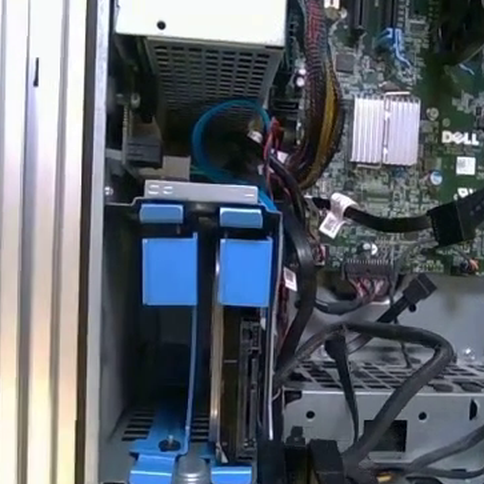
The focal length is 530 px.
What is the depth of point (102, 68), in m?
0.184
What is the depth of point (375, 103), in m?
0.335
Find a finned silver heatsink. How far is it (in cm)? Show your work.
Location: (387, 124)
Endpoints: (386, 95), (386, 164)
Size in pixels = 164 - 95 = 69 px
Real size ≈ 4.4 cm
Depth = focal length · real size / size in pixels = 530 · 4.4 / 69 = 33.8 cm
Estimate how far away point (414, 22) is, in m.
0.339
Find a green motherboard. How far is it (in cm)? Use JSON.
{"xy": [482, 131], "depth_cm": 35.0}
